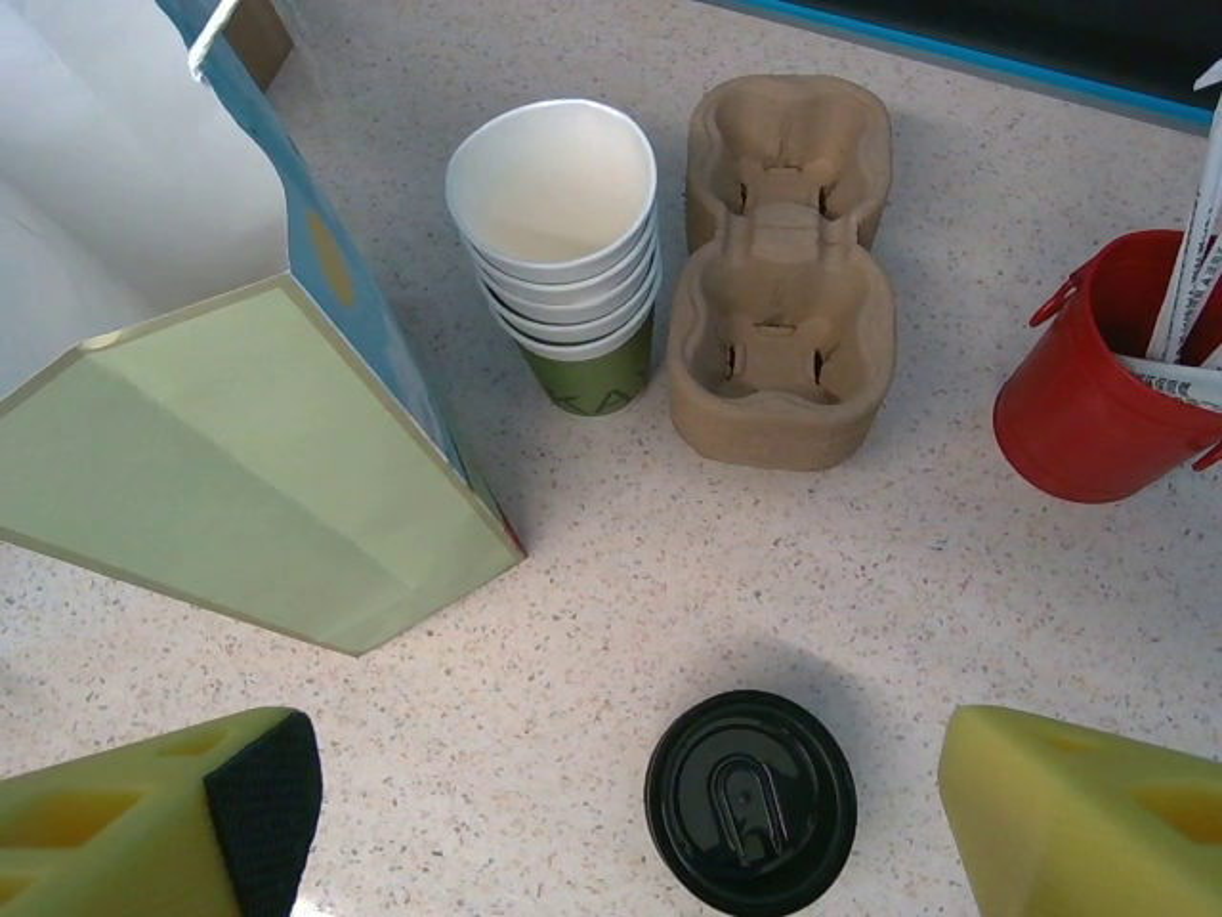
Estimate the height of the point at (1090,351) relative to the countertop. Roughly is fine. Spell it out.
Four inches.
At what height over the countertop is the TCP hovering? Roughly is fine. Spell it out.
Twelve inches.
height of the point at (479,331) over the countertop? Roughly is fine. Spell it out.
Zero inches.
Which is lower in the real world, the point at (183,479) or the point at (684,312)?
The point at (684,312).
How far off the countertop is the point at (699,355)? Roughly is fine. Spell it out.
Four inches.
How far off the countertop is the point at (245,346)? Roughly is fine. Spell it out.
Ten inches.
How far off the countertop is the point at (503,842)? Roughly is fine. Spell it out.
Zero inches.
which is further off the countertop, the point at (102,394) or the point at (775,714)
The point at (102,394).
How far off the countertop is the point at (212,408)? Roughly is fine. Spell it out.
Nine inches.
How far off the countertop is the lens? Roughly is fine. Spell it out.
Sixteen inches.
